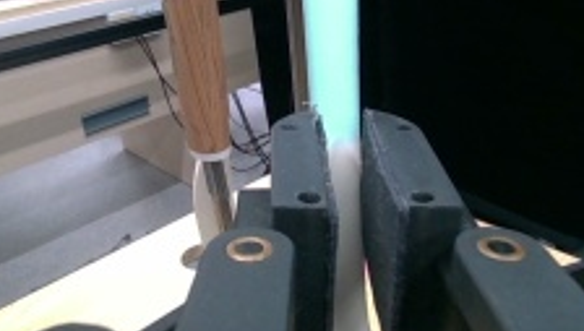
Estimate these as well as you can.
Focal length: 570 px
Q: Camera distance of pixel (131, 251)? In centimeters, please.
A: approx. 64.3 centimeters
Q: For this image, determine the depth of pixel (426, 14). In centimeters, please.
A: approx. 140.3 centimeters
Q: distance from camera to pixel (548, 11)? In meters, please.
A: approx. 1.168 meters
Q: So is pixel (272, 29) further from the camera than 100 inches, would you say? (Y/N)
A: N
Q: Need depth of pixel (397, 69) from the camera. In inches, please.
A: approx. 60.9 inches
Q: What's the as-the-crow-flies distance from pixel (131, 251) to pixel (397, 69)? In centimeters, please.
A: approx. 108.2 centimeters
